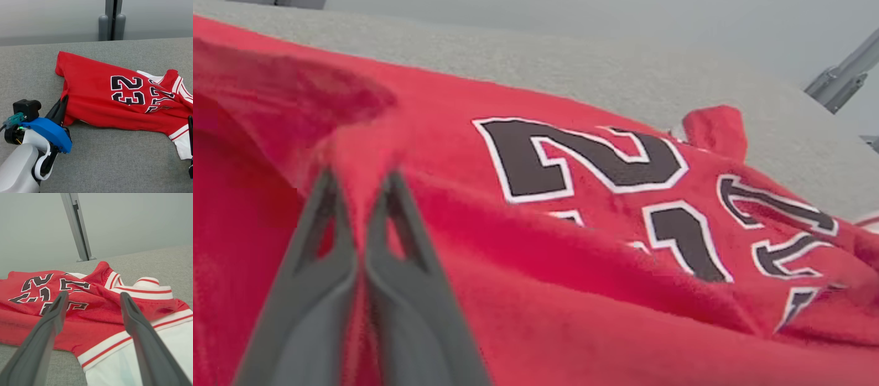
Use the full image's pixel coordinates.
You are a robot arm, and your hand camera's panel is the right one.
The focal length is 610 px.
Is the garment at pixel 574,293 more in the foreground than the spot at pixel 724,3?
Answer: Yep.
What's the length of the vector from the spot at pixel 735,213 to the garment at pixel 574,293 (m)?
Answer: ~0.117m.
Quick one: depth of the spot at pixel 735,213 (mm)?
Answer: ~296mm.
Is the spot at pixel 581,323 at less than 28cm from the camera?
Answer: Yep.
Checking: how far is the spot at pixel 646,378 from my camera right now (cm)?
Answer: ~21.5cm.
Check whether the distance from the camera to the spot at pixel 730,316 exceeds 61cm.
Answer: Nope.
